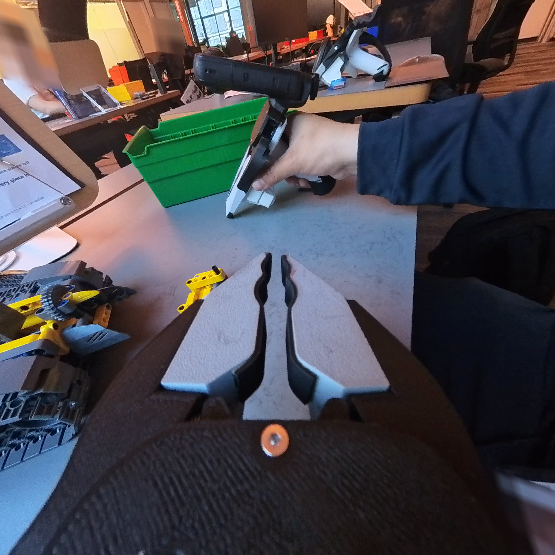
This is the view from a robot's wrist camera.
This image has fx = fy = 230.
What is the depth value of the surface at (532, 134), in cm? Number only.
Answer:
21
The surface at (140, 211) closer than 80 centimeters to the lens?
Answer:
Yep
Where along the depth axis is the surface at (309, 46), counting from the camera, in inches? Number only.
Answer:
172
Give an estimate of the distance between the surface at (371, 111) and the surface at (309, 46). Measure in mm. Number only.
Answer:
5502
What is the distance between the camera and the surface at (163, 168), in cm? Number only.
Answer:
38
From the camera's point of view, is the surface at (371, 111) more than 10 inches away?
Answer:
Yep
